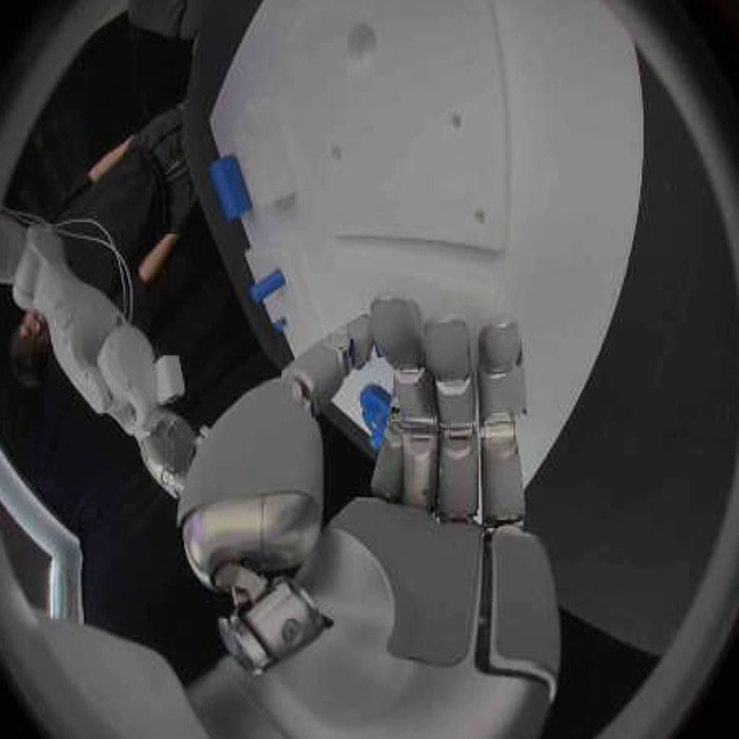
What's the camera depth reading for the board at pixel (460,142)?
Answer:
6.4 cm.
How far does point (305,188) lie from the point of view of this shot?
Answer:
13.9 cm.
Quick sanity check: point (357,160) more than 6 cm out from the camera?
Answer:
Yes.
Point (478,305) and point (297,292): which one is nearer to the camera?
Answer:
Point (478,305).
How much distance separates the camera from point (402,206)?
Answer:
9.6 cm.
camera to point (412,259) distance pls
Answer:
11.2 cm.
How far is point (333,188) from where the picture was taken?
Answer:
11.8 cm.
